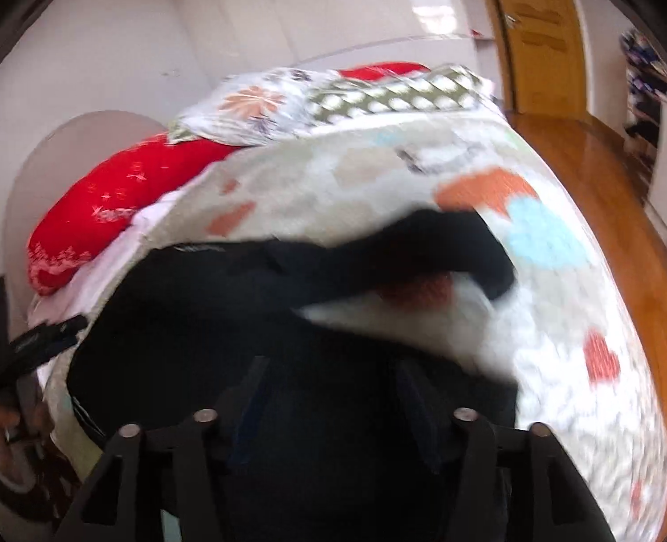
* **the pants located at [246, 296] distance to camera (centimetres):** 23.0
* **straight-line distance the pants located at [246, 296] to pixel [314, 475] (centimetres):** 15.5
* **pixel [344, 511] z distance from camera (centimetres):** 10.5
* **range delta pixel [438, 283] minus pixel [432, 337] (centimetres):** 2.7
